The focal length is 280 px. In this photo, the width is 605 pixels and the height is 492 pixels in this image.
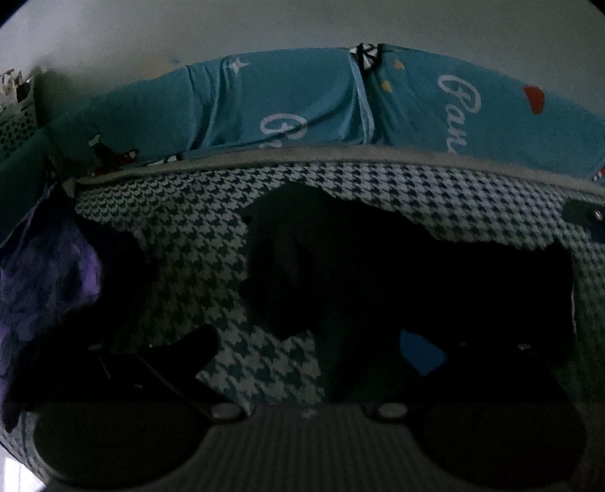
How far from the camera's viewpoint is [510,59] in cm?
34.4

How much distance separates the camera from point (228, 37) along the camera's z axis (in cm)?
38.6

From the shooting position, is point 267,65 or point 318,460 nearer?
point 318,460

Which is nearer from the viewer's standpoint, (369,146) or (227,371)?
(227,371)

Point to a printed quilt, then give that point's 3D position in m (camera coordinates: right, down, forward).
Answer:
(303, 102), at (-0.010, -0.247, 0.395)

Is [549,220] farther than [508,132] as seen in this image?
No

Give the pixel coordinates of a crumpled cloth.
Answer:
(49, 273)

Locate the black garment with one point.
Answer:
(397, 273)

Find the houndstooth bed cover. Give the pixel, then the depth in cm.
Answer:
(197, 242), 31.6 cm

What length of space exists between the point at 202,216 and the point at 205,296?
12.5 centimetres

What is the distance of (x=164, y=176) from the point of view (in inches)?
16.82

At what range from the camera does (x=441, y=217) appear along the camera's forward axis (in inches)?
12.48

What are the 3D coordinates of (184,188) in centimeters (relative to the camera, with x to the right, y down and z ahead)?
(-18.6, -10.7, 38.2)

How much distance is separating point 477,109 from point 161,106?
54.7 cm

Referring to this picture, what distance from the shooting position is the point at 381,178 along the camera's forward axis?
1.222 feet

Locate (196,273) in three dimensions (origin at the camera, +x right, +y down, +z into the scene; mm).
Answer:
(-122, 14, 287)

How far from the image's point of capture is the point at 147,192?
0.396 m

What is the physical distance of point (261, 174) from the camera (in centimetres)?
39.9

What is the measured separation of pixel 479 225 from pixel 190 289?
345 millimetres

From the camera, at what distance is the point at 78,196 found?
0.423 metres

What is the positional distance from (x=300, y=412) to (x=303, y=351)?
0.559 ft
